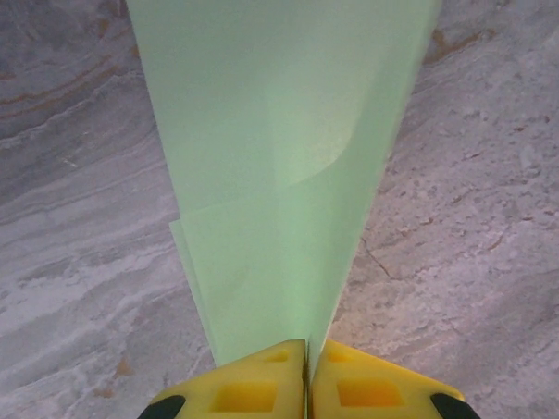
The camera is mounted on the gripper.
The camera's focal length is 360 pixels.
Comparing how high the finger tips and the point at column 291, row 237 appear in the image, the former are lower.
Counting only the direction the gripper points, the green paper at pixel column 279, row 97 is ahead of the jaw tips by 1.5 inches.
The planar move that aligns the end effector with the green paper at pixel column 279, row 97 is 0.3 inches left and 2.3 inches up.
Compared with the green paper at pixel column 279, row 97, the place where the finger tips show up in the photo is lower.
